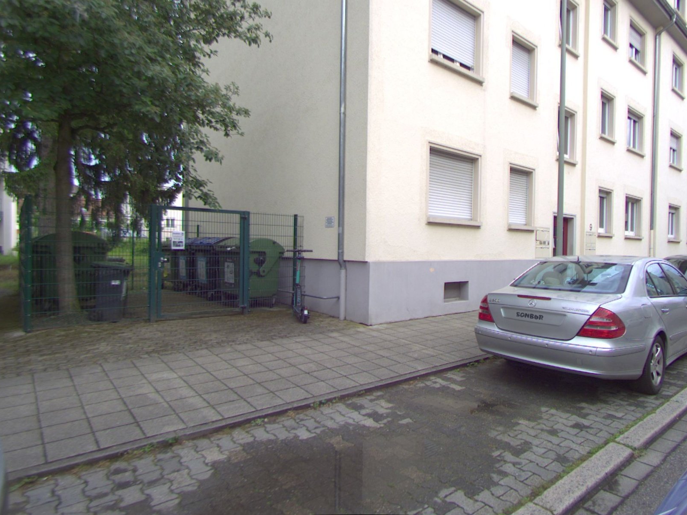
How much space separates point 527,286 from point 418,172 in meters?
3.75

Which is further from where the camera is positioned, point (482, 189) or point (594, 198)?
point (594, 198)

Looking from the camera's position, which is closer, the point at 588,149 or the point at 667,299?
the point at 667,299

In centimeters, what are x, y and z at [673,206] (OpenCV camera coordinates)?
(1423, -211, 1772)

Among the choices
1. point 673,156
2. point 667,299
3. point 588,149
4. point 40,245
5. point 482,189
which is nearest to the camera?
point 667,299

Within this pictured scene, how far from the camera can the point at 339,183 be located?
25.7 ft

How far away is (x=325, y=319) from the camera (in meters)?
7.86

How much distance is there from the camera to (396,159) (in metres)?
7.76

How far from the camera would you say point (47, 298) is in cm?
775

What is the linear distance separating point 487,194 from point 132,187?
12329mm

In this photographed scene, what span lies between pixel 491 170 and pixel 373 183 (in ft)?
12.1

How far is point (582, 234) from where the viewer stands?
41.9 ft

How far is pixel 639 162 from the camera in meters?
15.3

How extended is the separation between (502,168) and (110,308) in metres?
8.45

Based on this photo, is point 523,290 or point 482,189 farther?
point 482,189

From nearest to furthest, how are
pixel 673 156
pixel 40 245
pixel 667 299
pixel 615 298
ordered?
pixel 615 298 < pixel 667 299 < pixel 40 245 < pixel 673 156

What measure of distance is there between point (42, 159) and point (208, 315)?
11.2 meters

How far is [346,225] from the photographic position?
7.82m

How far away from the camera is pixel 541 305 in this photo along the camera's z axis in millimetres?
4414

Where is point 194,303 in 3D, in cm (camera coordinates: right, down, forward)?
(-323, 96, 948)

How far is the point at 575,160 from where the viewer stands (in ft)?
40.2

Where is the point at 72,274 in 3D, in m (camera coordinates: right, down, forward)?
(-4.82, 0.28, 7.86)

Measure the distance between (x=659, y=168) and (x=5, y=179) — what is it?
22900 millimetres
